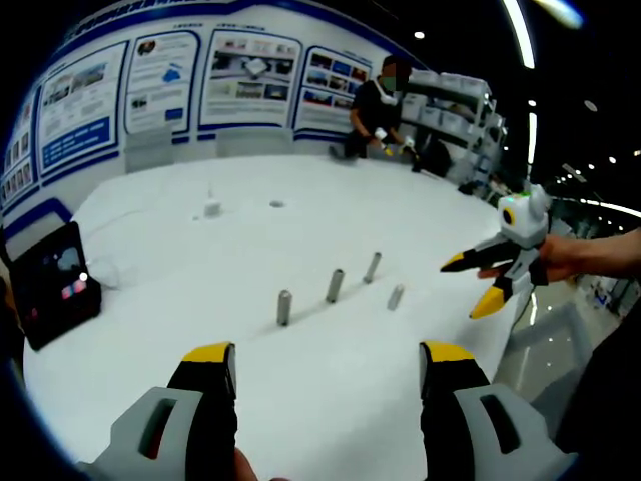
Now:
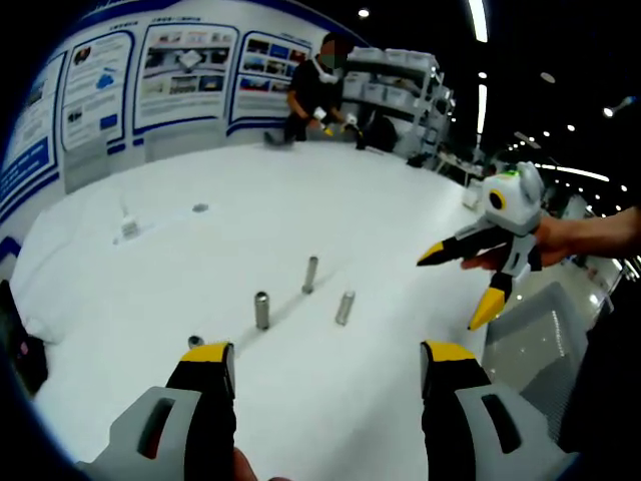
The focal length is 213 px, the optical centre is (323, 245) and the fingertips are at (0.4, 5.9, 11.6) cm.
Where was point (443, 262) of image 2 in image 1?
[462, 269]
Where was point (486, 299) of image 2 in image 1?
[486, 295]
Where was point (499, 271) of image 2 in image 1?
[502, 274]
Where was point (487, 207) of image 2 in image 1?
[502, 224]
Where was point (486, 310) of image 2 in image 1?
[484, 303]
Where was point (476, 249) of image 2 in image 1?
[491, 260]
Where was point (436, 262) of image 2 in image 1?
[456, 269]
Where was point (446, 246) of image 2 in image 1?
[466, 255]
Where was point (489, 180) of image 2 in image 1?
[503, 200]
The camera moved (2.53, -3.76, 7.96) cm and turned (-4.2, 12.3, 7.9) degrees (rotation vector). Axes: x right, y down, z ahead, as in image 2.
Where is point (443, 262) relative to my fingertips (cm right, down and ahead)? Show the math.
Match in image 1: (462, 269)
Lens distortion: too large to triangulate
Depth ≈ 26.5 cm
Right of the camera ≈ 16.8 cm
Down from the camera ≈ 2.3 cm
From the fingertips = (right, down, depth) − fingertips = (16.8, 2.3, 26.5) − (0.4, 5.9, 11.6) = (16.4, -3.6, 14.9) cm
Would the fingertips close on that exact spot? no
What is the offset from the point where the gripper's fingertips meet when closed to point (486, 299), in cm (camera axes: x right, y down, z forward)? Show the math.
Match in image 1: (486, 295)
Lens distortion: too large to triangulate
Depth ≈ 15.1 cm
Right of the camera ≈ 15.1 cm
Down from the camera ≈ 5.0 cm
From the fingertips = (right, down, depth) − fingertips = (15.1, 5.0, 15.1) − (0.4, 5.9, 11.6) = (14.7, -0.9, 3.5) cm
Would the fingertips close on that exact spot? no
